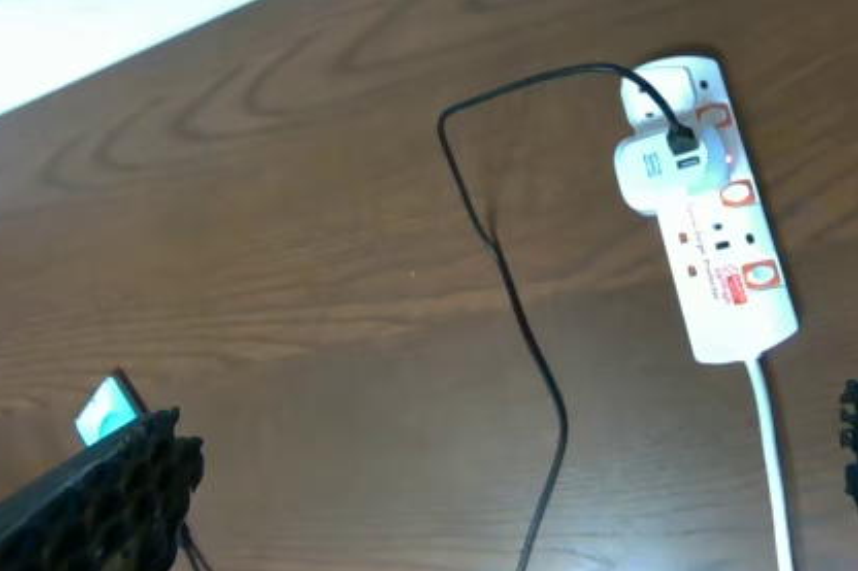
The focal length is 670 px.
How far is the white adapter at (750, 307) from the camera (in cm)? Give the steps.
Physical size ≈ 6.5 cm
Endpoints: (688, 328), (788, 296)
Apparent size = √((788 − 688)² + (328 − 296)²) = 105 px
Depth = focal length × physical size ÷ apparent size = 670 × 6.5 ÷ 105 = 41.5 cm
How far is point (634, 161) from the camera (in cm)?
42.7
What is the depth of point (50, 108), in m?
0.77
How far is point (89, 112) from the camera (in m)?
0.74
